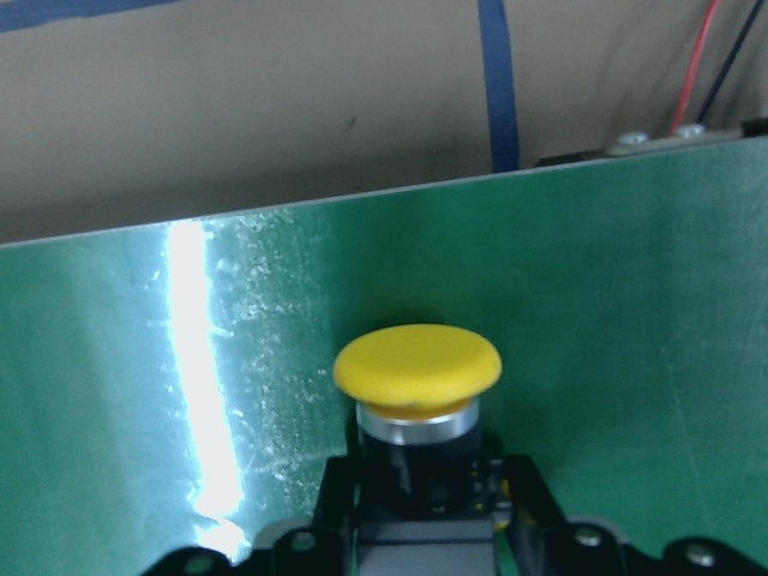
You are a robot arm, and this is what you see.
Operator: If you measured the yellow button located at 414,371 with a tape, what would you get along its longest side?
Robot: 41mm
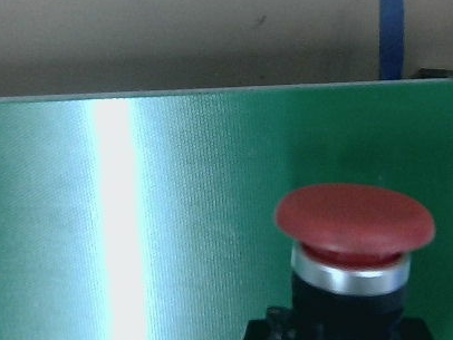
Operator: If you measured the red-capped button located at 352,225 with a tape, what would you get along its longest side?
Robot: 42mm
